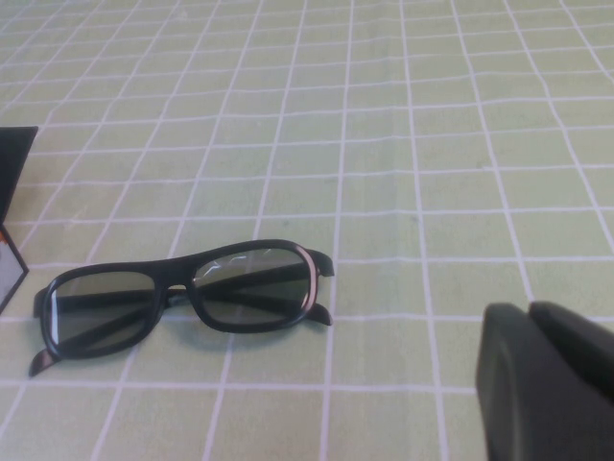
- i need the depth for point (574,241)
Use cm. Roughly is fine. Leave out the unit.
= 33
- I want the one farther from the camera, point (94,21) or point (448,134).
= point (94,21)
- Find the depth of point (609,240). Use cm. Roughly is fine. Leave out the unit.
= 33
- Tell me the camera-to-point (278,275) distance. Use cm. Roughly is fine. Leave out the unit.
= 31
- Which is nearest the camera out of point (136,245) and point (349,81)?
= point (136,245)
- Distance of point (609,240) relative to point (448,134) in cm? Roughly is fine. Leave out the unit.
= 14
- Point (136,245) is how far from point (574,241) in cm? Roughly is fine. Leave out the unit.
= 26
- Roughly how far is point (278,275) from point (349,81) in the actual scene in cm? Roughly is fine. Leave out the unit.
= 25
